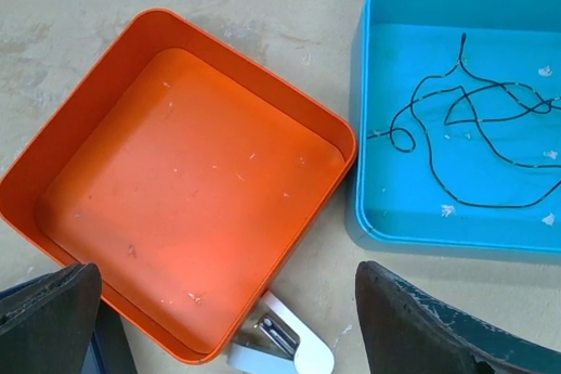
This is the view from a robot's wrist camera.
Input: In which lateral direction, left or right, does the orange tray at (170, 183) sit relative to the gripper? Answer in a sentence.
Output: The lateral correction needed for the orange tray at (170, 183) is to the left.
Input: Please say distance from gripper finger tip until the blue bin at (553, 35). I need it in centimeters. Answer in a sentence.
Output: Right now, the blue bin at (553, 35) is 36.3 centimetres from the gripper tips.
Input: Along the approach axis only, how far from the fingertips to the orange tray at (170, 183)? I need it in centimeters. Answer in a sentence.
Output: The along-axis distance from the fingertips to the orange tray at (170, 183) works out to 16.6 centimetres.
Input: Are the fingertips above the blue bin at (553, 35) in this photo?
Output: No.
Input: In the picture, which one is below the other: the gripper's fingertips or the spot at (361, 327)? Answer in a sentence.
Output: The spot at (361, 327) appears below the gripper's fingertips in the picture.
